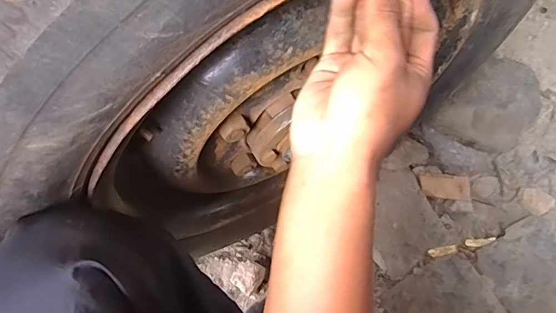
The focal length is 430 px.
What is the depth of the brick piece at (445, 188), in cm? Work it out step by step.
Edges: (419, 183), (470, 189)
Real size ≈ 10.0 cm
Apparent size = sqrt((470 - 419)^2 + (189 - 183)^2) = 51 px
Depth = focal length * real size / apparent size = 430 * 10.0 / 51 = 84.3 cm
